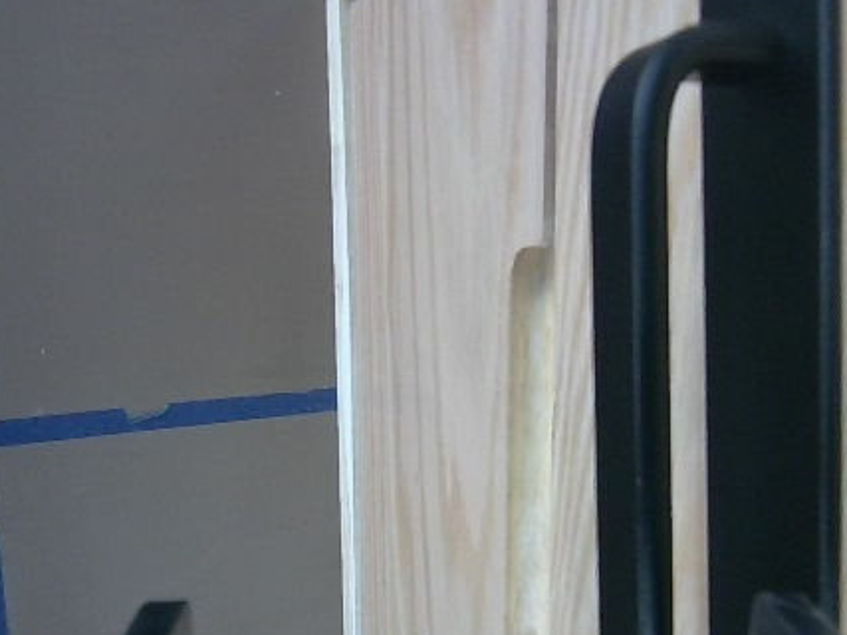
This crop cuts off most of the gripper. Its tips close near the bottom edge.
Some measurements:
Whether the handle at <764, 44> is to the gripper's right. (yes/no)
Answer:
yes
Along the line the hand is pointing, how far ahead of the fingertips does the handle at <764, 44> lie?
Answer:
Around 1.1 cm to go.
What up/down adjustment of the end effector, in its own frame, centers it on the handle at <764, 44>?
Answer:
Move 9.6 cm up.
